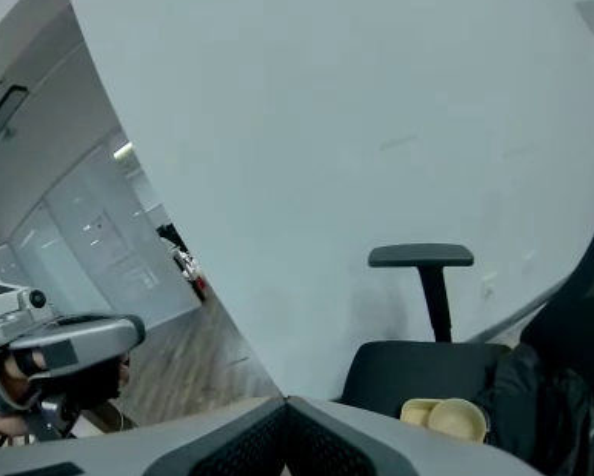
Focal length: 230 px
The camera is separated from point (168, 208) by 64.0 cm.
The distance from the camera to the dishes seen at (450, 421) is 34.0 cm.
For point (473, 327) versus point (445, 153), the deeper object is point (473, 327).
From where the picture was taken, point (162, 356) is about 199.0 cm away.
